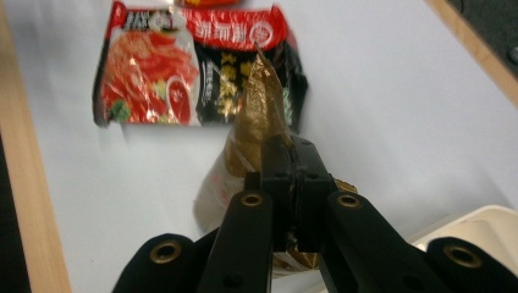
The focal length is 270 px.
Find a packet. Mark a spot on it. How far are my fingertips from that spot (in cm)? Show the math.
Where the fingertips would meet: pixel (279, 161), depth ≈ 11.2 cm
Packet: pixel (178, 53), depth ≈ 27.8 cm
Forward = object depth − fingertip depth = 27.8 − 11.2 = 16.6 cm
Right of the fingertips ≈ -9.2 cm
Down from the fingertips ≈ -10.4 cm
Straight-line distance = √(forward² + right² + down²) = √(16.6² + (-9.2)² + (-10.4)²) = 21.6 cm
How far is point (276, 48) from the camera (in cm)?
29.6
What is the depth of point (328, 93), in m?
0.305
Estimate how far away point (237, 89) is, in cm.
27.4
